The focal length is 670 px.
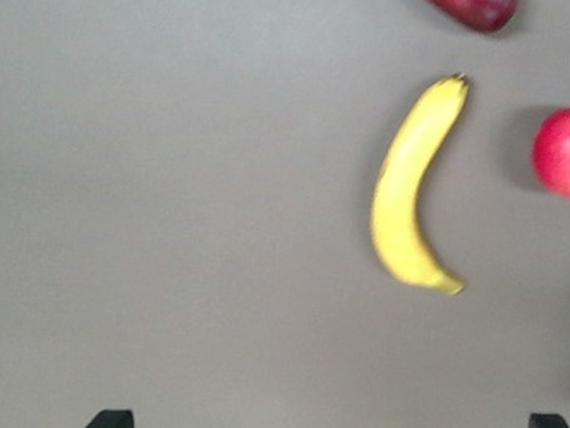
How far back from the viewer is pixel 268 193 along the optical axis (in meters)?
0.63

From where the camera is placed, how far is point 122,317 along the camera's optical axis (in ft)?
2.27

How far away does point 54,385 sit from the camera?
729 millimetres

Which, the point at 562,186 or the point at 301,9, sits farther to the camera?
the point at 301,9

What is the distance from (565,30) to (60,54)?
1.519 feet

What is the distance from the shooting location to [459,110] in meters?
0.57

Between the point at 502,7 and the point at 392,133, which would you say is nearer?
the point at 502,7

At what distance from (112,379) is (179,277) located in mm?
135

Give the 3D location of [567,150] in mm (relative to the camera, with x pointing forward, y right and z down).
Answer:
(486, 216, -48)

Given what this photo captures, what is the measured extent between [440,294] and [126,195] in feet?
1.03

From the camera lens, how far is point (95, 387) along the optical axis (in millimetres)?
718

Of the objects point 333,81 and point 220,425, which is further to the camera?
point 220,425

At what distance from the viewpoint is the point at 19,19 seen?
2.166 feet

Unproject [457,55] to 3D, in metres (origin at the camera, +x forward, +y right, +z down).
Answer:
(0.560, 0.150, -0.137)

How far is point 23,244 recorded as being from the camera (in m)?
0.71

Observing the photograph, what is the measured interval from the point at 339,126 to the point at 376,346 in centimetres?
21.0

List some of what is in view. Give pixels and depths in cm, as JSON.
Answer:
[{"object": "banana", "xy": [399, 183], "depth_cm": 55.6}]

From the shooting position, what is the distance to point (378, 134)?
592mm
